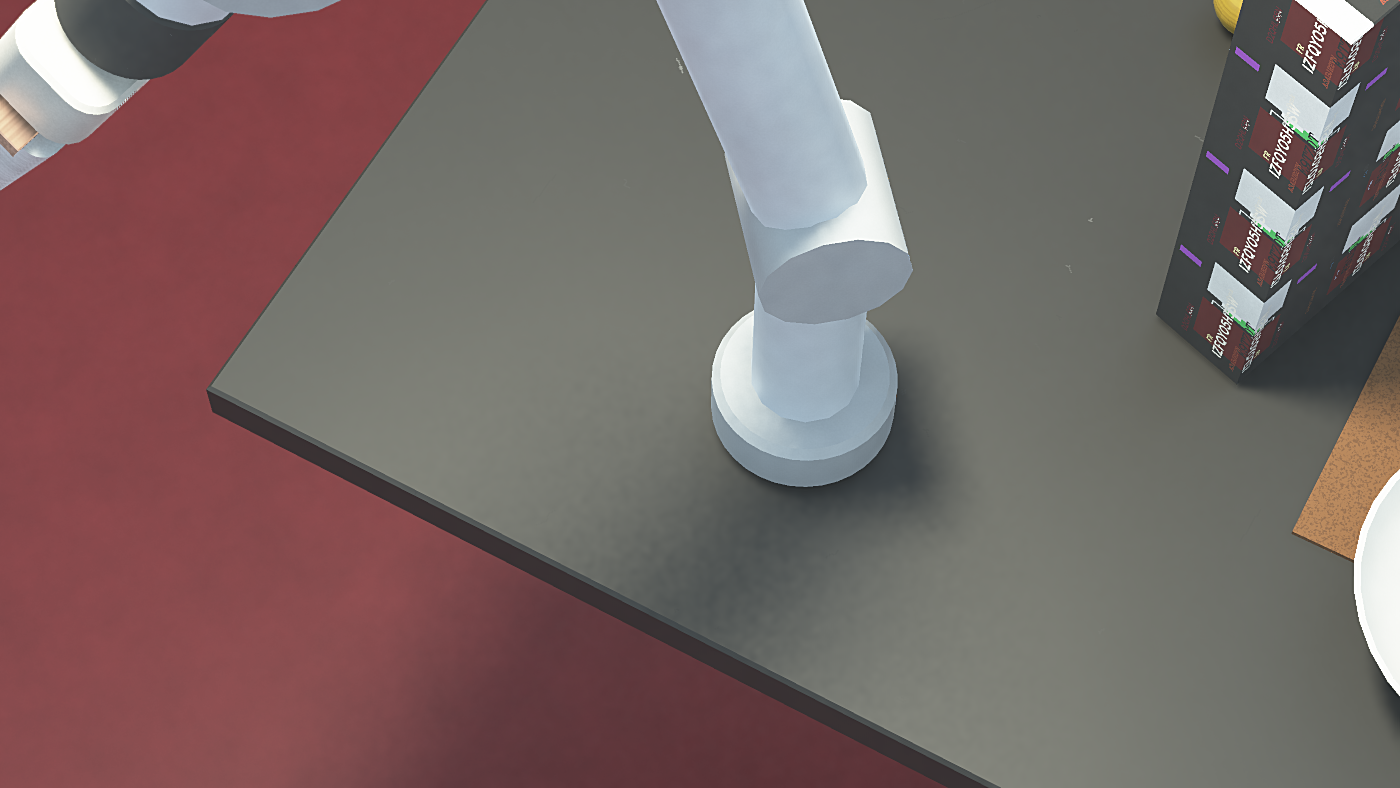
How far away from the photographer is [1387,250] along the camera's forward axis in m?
1.505

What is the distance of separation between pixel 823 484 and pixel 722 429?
54 millimetres

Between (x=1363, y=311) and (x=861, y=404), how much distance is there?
0.862 feet

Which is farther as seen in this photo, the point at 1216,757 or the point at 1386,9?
the point at 1216,757

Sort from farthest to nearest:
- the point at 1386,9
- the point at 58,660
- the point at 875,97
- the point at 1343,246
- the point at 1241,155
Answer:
1. the point at 58,660
2. the point at 875,97
3. the point at 1343,246
4. the point at 1241,155
5. the point at 1386,9

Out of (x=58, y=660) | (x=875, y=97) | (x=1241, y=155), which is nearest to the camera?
(x=1241, y=155)

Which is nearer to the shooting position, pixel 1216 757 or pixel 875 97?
pixel 1216 757

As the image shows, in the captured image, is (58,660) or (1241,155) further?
(58,660)

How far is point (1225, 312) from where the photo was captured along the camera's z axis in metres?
1.434

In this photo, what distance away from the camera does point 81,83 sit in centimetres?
102.2

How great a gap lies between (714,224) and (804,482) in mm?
154

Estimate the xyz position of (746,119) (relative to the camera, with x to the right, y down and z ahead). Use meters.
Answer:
(0.018, -0.107, 1.190)

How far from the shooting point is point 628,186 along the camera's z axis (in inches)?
60.02

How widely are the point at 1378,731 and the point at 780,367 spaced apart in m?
0.319

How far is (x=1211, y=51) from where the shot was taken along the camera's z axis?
1.566 meters

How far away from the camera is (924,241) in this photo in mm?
1510

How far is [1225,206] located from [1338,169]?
5.9 centimetres

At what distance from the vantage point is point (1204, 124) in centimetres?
154.5

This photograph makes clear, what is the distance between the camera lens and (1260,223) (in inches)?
53.51

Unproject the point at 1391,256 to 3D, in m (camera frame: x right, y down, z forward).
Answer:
(0.343, -0.068, 1.508)

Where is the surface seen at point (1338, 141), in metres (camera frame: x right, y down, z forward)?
(0.274, -0.108, 1.304)

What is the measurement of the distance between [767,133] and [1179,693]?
0.366 m

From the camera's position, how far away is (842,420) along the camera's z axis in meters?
1.422
